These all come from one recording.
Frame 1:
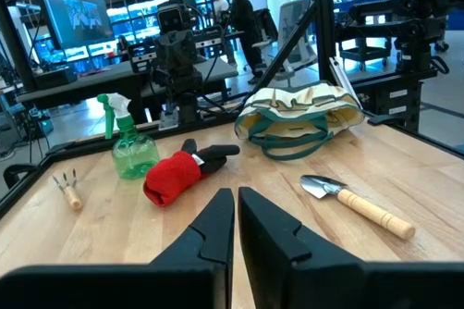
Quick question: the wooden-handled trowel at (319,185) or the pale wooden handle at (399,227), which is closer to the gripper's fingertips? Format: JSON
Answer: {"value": "pale wooden handle"}
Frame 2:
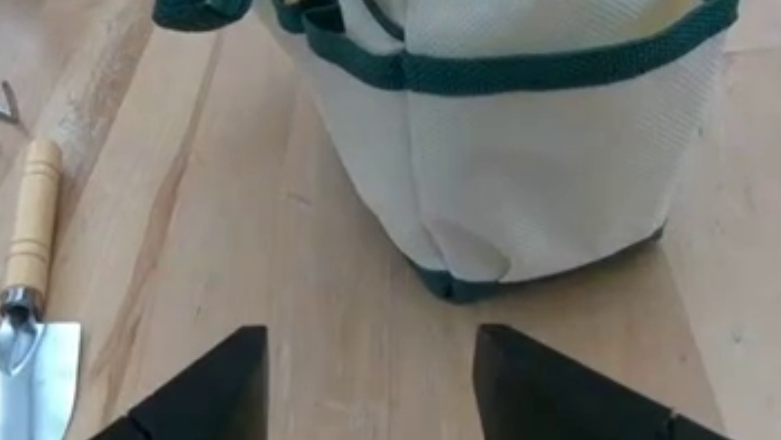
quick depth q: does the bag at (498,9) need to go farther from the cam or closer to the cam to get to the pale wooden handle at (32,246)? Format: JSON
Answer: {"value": "farther"}
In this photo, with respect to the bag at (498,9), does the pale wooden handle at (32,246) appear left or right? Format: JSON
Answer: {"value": "left"}
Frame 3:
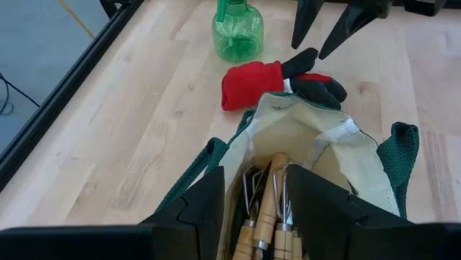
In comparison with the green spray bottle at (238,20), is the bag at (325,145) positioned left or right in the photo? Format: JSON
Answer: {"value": "right"}
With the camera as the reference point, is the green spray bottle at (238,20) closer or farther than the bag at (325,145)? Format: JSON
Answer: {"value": "farther"}
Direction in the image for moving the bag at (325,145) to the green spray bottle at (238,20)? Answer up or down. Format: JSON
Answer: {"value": "up"}
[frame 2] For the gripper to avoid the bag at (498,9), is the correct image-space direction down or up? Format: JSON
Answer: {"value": "down"}
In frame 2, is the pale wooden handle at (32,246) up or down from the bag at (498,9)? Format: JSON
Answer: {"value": "down"}
